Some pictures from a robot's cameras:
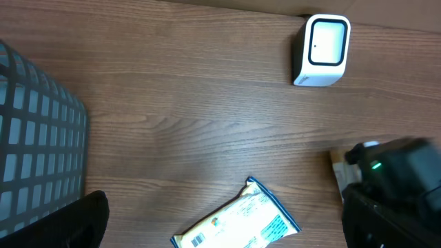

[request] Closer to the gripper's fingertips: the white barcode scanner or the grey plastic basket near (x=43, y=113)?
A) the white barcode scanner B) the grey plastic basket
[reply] B
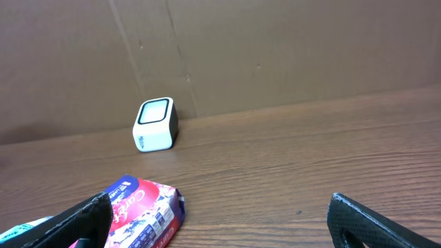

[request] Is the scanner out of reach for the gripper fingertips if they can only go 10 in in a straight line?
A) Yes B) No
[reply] A
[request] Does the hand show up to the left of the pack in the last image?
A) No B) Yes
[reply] A
